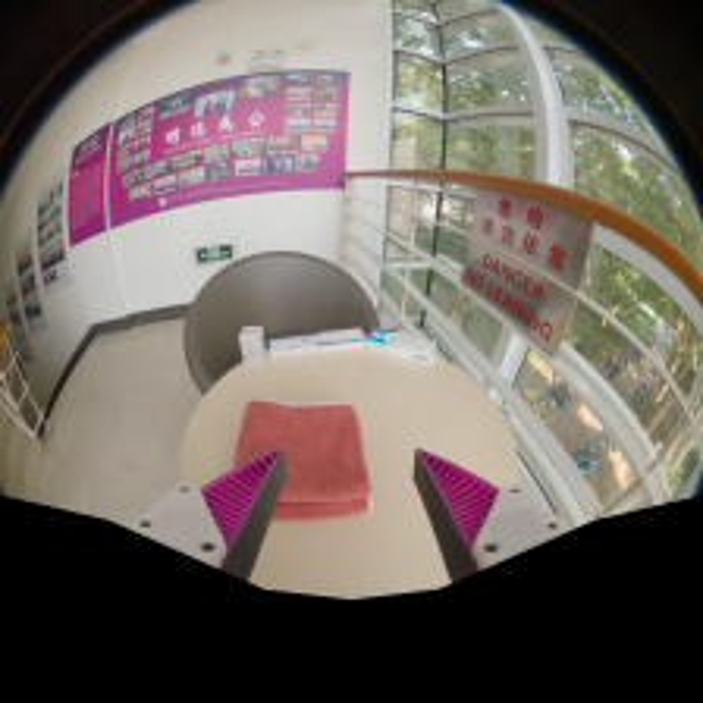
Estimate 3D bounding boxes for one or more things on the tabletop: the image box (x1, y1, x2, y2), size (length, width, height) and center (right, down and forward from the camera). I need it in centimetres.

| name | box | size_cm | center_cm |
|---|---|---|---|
| red folded towel | [235, 402, 370, 521] | [18.3, 17.9, 4.6] | [-7.3, 15.4, 37.0] |

